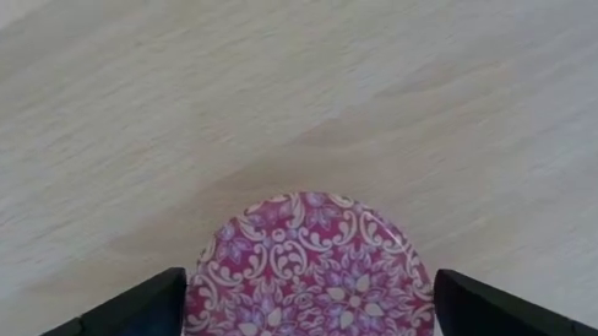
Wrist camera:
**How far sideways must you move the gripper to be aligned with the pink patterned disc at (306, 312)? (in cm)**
left: 0.4cm

